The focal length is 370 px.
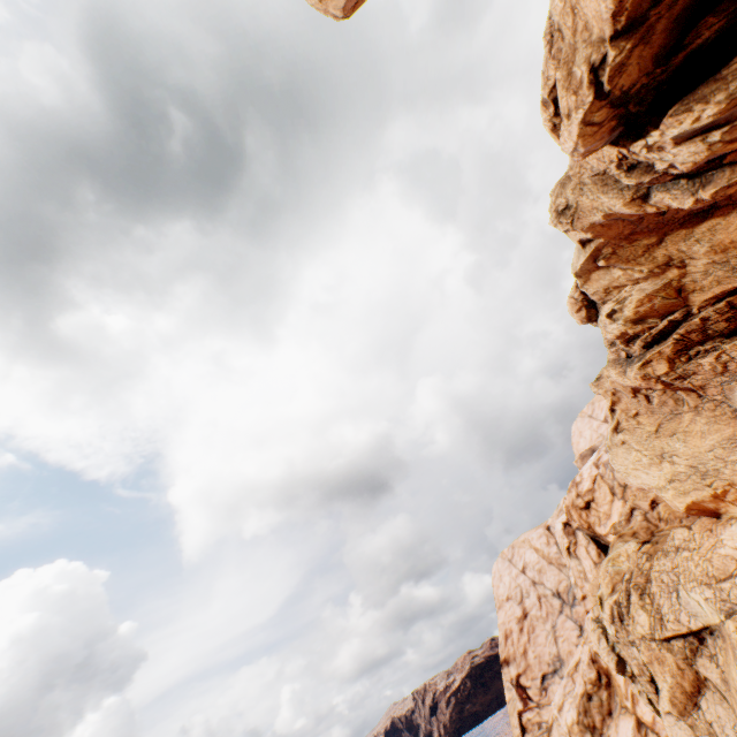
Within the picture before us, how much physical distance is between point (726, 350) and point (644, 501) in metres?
27.7

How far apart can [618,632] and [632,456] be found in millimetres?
17675

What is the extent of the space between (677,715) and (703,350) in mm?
30564

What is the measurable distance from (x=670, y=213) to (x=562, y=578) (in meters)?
77.3

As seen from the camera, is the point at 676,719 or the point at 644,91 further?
the point at 676,719

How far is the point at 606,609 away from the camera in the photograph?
38781 mm

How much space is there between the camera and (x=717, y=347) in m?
25.2

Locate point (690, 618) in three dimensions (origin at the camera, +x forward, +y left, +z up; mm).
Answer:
(31422, -27445, -21357)

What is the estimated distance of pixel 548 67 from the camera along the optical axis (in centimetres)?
1650

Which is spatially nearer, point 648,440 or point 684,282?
point 684,282

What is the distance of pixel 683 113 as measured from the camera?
473 inches

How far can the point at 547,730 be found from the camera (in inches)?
2421

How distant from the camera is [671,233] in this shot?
72.0 feet

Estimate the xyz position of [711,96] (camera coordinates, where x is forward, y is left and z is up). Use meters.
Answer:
(11.31, -10.52, 8.36)

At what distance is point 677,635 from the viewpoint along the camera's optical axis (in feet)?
105

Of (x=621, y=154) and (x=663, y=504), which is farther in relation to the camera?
(x=663, y=504)

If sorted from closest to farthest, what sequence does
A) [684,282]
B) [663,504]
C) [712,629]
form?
[684,282] → [712,629] → [663,504]

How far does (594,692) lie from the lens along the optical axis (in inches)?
1866

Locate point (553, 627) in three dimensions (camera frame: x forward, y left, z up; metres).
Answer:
(72.94, -36.58, -51.17)

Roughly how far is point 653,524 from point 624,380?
21.5m

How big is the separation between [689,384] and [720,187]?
19.3 metres

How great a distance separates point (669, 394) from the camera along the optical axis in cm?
3259

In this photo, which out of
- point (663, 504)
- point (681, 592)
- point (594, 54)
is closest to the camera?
point (594, 54)
